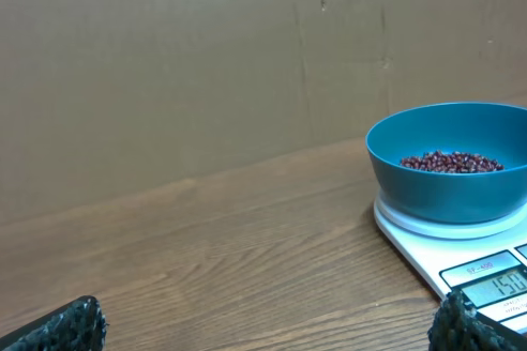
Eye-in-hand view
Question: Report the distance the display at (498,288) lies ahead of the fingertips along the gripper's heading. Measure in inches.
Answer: 5.6 inches

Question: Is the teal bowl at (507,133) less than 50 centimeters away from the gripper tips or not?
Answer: Yes

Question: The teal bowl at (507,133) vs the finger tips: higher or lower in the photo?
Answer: Higher

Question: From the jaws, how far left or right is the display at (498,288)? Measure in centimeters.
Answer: Right: 17.7 centimeters

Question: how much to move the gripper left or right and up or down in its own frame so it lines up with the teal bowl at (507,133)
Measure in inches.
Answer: Right: 9.6 inches / down: 1.2 inches

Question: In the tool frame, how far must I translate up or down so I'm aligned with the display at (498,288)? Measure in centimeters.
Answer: Down: 11.5 centimeters

